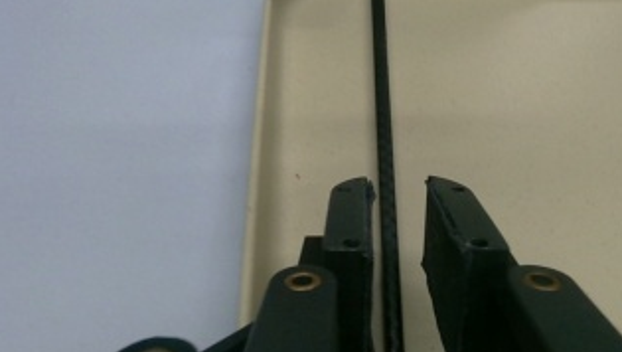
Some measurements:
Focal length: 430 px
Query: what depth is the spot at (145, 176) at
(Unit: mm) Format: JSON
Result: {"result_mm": 145}
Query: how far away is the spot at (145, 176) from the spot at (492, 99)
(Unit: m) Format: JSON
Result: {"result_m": 0.13}
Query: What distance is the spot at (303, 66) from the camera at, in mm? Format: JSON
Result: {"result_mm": 172}
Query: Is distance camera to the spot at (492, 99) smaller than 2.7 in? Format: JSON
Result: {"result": false}
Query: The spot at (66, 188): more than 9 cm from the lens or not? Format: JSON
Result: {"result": true}
